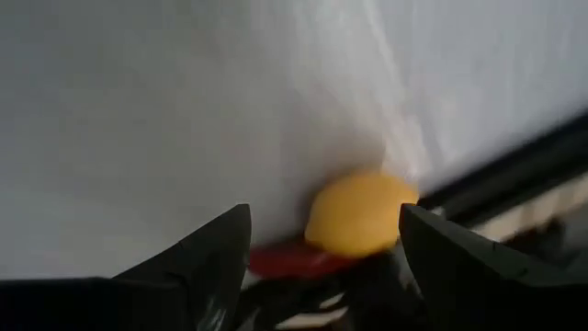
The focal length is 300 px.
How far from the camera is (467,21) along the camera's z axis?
0.161 metres

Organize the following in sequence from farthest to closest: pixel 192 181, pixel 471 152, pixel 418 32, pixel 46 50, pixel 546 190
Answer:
pixel 546 190, pixel 471 152, pixel 192 181, pixel 418 32, pixel 46 50

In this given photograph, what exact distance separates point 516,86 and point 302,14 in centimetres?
16.0

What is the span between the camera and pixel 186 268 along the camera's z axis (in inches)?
2.45

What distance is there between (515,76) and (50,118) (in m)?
0.272

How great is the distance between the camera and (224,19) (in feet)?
0.437

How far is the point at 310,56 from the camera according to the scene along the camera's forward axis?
15.4 cm

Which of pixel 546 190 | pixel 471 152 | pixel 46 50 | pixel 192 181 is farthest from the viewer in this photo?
pixel 546 190

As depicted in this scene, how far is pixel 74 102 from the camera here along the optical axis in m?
0.141

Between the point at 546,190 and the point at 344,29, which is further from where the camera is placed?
the point at 546,190

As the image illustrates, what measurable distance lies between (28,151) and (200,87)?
9.4 cm

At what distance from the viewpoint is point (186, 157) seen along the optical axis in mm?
177

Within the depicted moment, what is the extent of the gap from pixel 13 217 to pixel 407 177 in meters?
0.266

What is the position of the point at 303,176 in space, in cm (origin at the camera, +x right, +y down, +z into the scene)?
(0.5, 0.7, 21.0)

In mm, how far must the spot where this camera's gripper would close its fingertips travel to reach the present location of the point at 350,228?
96

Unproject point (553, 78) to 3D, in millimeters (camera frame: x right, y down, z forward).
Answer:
(177, -61, 204)

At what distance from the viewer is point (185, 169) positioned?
183 mm

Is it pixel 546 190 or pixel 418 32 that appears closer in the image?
pixel 418 32

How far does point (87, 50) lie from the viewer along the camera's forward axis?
128 mm

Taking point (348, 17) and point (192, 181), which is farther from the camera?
point (192, 181)

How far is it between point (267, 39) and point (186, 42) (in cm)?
3.7

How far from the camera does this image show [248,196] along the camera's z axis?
0.690ft

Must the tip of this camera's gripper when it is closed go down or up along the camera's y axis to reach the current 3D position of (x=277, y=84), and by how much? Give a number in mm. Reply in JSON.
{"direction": "up", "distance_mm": 63}

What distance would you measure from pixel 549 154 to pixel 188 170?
0.298 metres

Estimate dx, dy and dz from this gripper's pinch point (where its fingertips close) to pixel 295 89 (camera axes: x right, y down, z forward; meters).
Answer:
(-0.011, -0.061, 0.055)

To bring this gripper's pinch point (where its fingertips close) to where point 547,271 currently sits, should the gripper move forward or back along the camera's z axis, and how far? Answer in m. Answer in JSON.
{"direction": "back", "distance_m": 0.049}

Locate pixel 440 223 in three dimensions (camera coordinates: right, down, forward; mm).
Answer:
(42, 17, 87)
